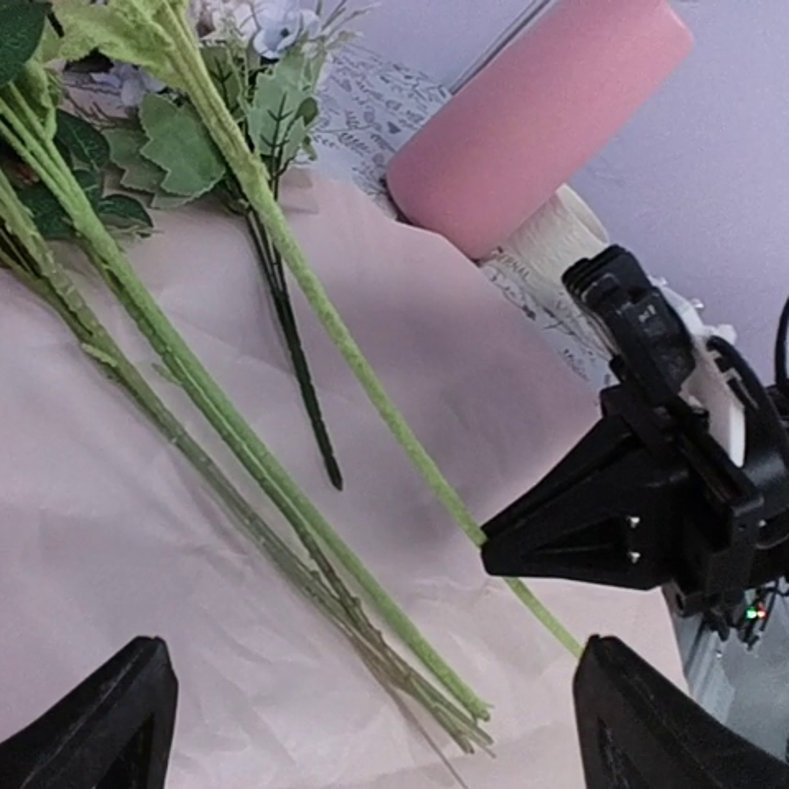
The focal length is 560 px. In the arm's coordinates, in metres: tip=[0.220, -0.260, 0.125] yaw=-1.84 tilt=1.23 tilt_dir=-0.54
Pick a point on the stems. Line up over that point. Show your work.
Stems: at (230, 444)
Spot straight below the gripper: (171, 705)
Offset right in the picture ≈ 0.002 m
Offset up in the picture ≈ 0.104 m
Picture right, in the arm's axes = (cos(yaw), sin(yaw)) = (cos(-1.84), sin(-1.84)) = (-0.266, -0.964)
Picture up, in the arm's axes = (-sin(yaw), cos(yaw)) = (0.964, -0.266)
Move = offset right · picture right + offset up · picture up = 0.002 · (-0.266, -0.964) + 0.104 · (0.964, -0.266) = (0.100, -0.030) m
New position = tip + move = (0.220, -0.260) + (0.100, -0.030) = (0.320, -0.290) m
Distance to move = √(0.100² + (-0.030)²) = 0.104 m
Already lined up (within 0.02 m)? 0.104 ≥ 0.02, so no
